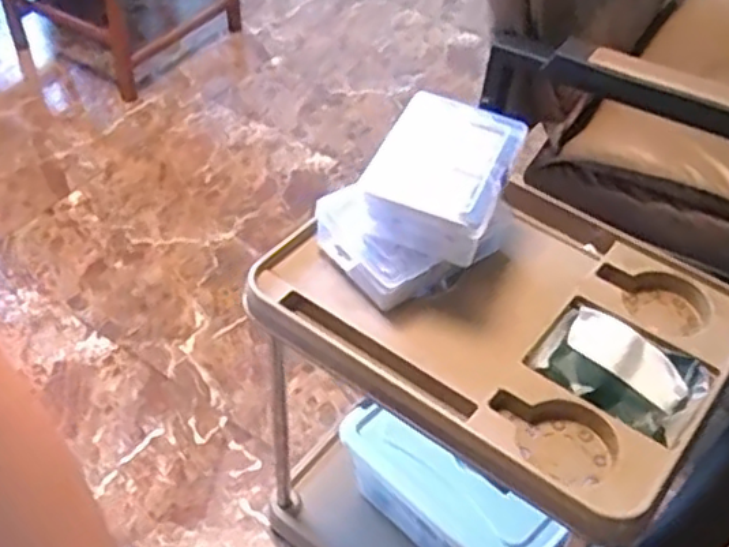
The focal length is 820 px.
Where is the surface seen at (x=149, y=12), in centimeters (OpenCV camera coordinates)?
(-53.1, -64.0, 207.2)

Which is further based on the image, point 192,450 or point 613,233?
point 192,450

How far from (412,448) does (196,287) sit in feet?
1.831

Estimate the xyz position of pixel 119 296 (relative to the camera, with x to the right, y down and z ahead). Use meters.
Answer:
(-0.418, 0.040, 1.403)

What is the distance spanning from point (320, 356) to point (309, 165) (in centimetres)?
90.6

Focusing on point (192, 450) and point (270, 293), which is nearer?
point (270, 293)

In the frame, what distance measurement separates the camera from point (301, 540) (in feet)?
3.397

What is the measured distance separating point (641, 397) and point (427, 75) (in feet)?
4.304

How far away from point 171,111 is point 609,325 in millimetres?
1177

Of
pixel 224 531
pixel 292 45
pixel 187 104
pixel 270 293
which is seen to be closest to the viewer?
pixel 270 293

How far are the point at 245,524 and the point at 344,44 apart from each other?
1.160m

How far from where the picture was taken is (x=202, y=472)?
1158 millimetres

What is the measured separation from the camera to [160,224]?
4.875 ft

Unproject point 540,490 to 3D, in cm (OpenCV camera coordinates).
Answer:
(13.9, 17.2, 64.4)

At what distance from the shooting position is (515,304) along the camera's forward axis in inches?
30.55

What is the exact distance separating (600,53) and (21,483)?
68.2 cm

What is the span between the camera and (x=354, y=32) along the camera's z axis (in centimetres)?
194.7

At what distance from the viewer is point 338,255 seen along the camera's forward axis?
0.760 metres

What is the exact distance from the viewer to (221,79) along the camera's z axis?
1.793 metres

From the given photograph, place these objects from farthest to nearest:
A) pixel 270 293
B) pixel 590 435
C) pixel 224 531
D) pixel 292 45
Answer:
pixel 292 45
pixel 224 531
pixel 270 293
pixel 590 435

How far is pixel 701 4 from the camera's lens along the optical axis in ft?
3.887

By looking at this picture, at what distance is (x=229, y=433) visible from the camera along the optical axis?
1204 millimetres

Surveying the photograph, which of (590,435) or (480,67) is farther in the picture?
(480,67)
